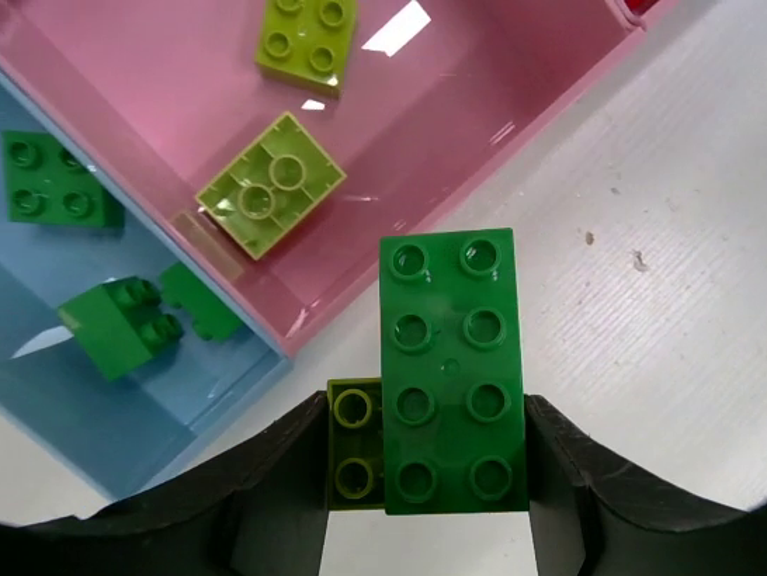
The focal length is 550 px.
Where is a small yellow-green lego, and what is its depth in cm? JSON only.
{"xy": [354, 443], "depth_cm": 13.2}
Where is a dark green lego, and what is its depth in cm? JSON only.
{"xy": [453, 372], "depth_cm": 12.3}
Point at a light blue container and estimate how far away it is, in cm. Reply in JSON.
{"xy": [136, 408], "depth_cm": 20.8}
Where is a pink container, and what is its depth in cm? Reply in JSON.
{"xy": [136, 84], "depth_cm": 20.6}
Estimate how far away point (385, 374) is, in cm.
12.4
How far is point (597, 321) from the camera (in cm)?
26.0
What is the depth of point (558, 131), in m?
0.24
